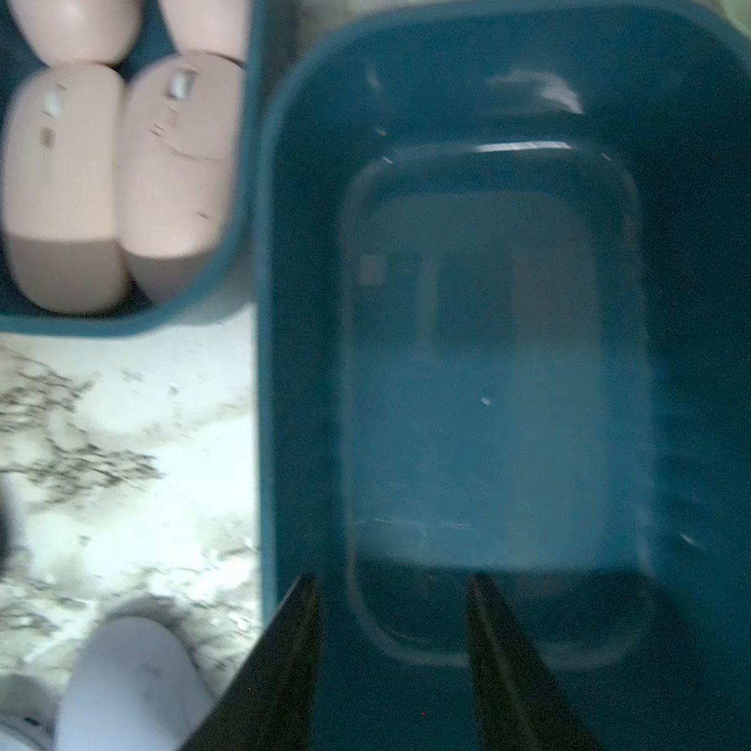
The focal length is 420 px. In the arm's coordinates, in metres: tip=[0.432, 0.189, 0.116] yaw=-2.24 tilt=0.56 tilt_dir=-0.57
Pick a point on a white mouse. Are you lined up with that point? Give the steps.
White mouse: pixel (58, 220)
Where the gripper would land: (413, 507)
Gap right in the image ≈ -0.154 m
Gap up in the image ≈ 0.116 m
Image right, in the arm's axes = (cos(yaw), sin(yaw)) = (cos(-2.24), sin(-2.24)) = (-0.620, -0.784)
Image up, in the arm's axes = (-sin(yaw), cos(yaw)) = (0.784, -0.620)
Move = gap right × image right + gap up × image up = -0.154 × (-0.620, -0.784) + 0.116 × (0.784, -0.620) = (0.186, 0.049) m
Target = tip + move = (0.432, 0.189) + (0.186, 0.049) = (0.618, 0.238) m
Distance to move = √(0.186² + 0.049²) = 0.192 m
Lined up (within 0.02 m)? 0.192 ≥ 0.02, so no
